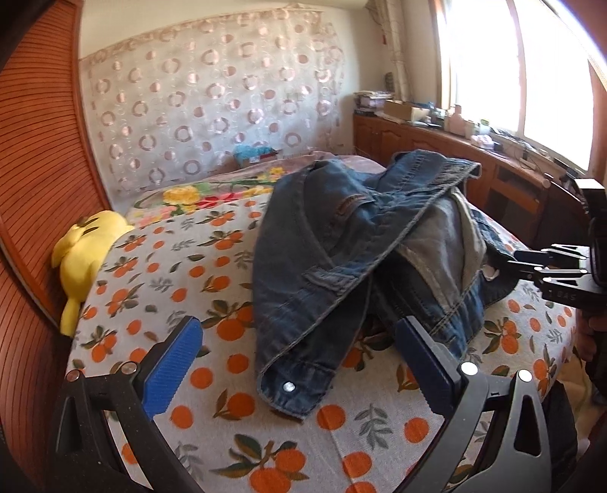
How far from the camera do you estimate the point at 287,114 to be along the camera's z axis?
5.648 feet

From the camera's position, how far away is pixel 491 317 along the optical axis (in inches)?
6.71

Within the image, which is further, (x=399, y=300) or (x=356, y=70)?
(x=356, y=70)

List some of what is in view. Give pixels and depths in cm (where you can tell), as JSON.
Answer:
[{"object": "yellow plush toy", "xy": [85, 258]}, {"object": "patterned curtain", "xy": [213, 99], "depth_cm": 144.3}, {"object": "wooden headboard", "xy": [34, 189]}, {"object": "orange-print bedspread", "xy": [197, 273], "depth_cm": 24.6}, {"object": "metal button", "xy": [289, 386], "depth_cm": 14.0}]

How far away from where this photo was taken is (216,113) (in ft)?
5.000

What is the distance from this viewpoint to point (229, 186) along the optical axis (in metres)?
1.081

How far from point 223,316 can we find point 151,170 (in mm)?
1929

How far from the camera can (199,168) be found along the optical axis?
68.10 inches

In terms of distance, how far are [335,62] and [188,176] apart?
163.2 centimetres

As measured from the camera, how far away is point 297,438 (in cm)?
11.9

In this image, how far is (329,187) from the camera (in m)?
0.231

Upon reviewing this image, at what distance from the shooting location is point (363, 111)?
5.890 ft

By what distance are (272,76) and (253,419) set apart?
2066 mm

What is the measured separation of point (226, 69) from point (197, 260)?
184.2 cm

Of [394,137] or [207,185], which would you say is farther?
[394,137]

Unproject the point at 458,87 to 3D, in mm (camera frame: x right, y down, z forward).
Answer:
(1263, -1320, 1159)

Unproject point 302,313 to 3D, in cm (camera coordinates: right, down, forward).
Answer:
(0.3, 3.9, 15.4)

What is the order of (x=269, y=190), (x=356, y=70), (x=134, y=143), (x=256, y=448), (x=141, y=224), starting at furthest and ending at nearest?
(x=356, y=70), (x=134, y=143), (x=269, y=190), (x=141, y=224), (x=256, y=448)
